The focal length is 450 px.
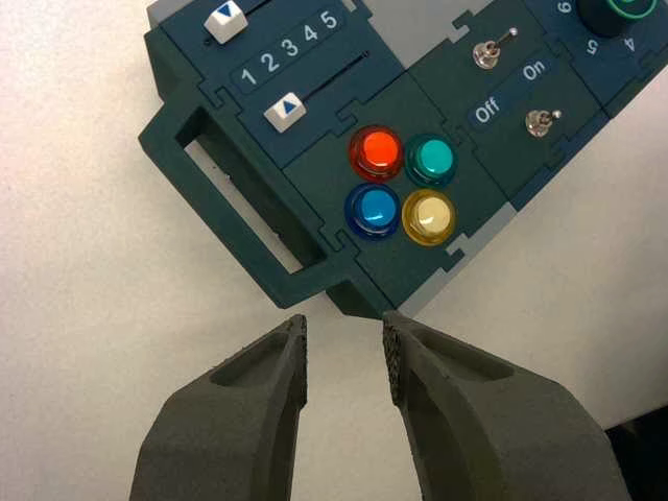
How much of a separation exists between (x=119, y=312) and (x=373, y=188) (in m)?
0.185

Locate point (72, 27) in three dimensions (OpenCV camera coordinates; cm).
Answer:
(-17.9, -15.3, 30.1)

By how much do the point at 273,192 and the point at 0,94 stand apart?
203mm

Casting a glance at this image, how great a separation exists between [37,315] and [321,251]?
190mm

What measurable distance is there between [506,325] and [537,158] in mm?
144

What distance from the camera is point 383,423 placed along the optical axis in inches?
13.15

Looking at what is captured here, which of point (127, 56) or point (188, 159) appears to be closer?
point (188, 159)

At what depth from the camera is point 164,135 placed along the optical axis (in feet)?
0.753

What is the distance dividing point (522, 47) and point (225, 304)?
0.257m

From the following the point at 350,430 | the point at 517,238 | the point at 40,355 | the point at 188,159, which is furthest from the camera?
the point at 517,238

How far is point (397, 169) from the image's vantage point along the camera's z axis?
0.258m

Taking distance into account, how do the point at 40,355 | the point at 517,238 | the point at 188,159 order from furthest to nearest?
the point at 517,238 → the point at 40,355 → the point at 188,159

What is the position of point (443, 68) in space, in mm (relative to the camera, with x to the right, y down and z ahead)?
(66, -110, 275)

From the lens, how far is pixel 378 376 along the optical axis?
1.102 feet

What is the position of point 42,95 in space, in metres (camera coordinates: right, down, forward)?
(-0.194, -0.103, 0.292)

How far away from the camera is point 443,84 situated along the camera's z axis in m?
0.274

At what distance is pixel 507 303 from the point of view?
1.213ft

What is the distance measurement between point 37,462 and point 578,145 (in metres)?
0.398

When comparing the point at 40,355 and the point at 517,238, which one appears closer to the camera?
the point at 40,355

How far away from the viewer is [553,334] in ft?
1.242

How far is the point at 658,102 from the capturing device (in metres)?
0.432

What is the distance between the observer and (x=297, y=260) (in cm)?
30.4

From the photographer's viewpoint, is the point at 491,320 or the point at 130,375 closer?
the point at 130,375
